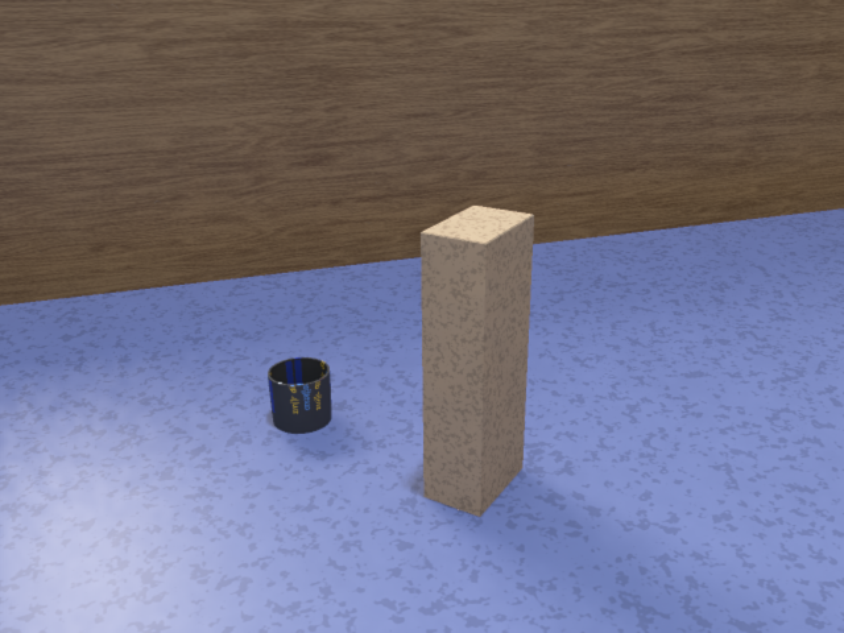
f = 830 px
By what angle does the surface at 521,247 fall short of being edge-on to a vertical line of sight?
0°
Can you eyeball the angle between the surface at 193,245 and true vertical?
0°
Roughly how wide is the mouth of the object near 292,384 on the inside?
1.9 in
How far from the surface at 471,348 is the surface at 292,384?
9.3 in
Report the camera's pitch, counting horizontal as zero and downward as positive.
24°
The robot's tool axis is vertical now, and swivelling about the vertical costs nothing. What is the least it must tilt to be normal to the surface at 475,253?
90°
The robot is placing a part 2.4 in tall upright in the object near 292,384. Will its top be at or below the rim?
Nope
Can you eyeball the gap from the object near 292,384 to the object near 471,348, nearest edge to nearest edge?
4.8 in
